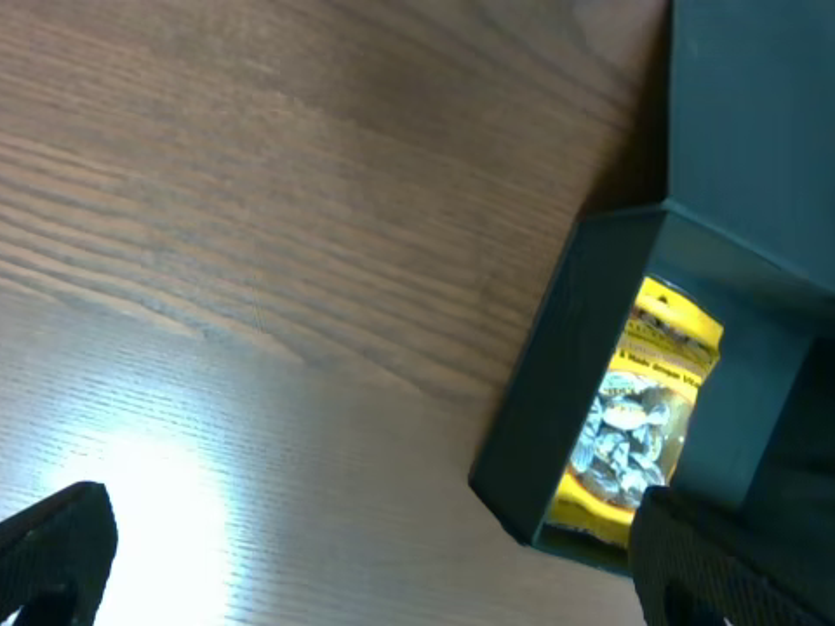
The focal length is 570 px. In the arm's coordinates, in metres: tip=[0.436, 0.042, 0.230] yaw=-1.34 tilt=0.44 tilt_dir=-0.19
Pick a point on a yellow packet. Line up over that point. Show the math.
Yellow packet: at (625, 458)
Spot straight below the gripper: (286, 346)
Offset right in the picture ≈ 0.192 m
Offset up in the picture ≈ -0.062 m
Picture right, in the arm's axes = (cos(yaw), sin(yaw)) = (cos(-1.34), sin(-1.34)) = (0.229, -0.973)
Picture up, in the arm's axes = (-sin(yaw), cos(yaw)) = (0.973, 0.229)
Move = offset right × picture right + offset up × picture up = 0.192 × (0.229, -0.973) + (-0.062) × (0.973, 0.229) = (-0.016, -0.201) m
New position = tip + move = (0.436, 0.042) + (-0.016, -0.201) = (0.420, -0.159) m
Distance to move = √((-0.016)² + (-0.201)²) = 0.202 m
Lined up before moving (within 0.02 m)? 0.202 ≥ 0.02, so no
